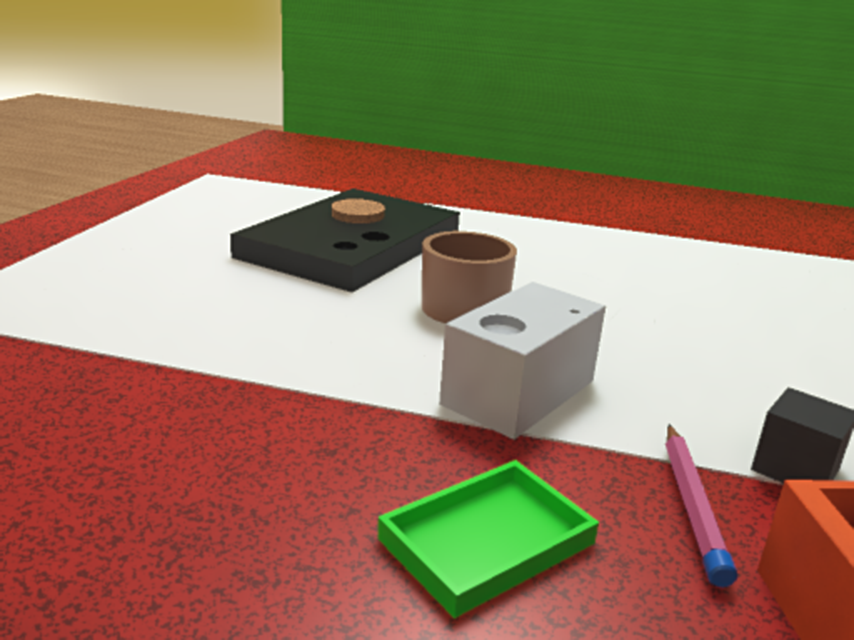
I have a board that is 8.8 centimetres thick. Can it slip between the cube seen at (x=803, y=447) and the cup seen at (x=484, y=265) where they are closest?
yes
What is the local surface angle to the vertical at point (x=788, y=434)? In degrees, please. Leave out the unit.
0
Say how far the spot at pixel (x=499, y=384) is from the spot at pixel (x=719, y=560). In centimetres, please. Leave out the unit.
12.7
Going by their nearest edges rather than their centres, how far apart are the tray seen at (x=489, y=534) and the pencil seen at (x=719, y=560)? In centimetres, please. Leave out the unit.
4.0
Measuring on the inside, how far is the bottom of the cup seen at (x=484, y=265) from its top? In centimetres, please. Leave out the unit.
4.0
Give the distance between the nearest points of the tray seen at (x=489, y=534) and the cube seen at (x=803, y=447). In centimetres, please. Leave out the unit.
10.2
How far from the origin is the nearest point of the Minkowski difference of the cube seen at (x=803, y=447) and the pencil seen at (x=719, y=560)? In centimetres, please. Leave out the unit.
2.9
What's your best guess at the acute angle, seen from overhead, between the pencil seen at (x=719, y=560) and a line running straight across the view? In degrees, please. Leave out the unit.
85
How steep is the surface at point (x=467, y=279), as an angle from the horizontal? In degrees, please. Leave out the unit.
89
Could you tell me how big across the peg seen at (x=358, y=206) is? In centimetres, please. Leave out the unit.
4.3
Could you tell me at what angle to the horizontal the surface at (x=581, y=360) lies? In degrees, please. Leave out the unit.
90
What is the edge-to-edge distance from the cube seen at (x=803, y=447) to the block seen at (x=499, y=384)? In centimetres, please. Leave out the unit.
9.6
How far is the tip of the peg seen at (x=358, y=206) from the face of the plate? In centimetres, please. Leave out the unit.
0.7
